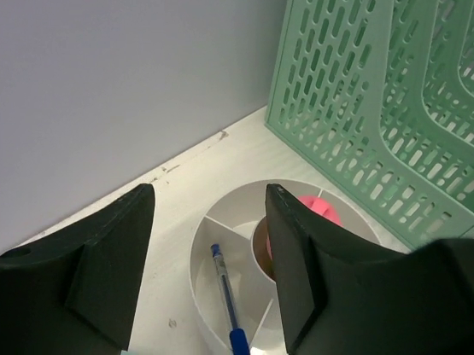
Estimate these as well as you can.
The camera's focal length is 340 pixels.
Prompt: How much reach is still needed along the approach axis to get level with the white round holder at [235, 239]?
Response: Approximately 2.7 cm

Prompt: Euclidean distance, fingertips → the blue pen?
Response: Approximately 11.1 cm

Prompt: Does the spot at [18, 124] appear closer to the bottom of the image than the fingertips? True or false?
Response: False

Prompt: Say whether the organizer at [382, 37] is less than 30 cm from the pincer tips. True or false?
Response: True

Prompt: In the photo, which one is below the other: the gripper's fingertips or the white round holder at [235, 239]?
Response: The white round holder at [235, 239]

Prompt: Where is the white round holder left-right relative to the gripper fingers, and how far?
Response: Right by 1.6 cm

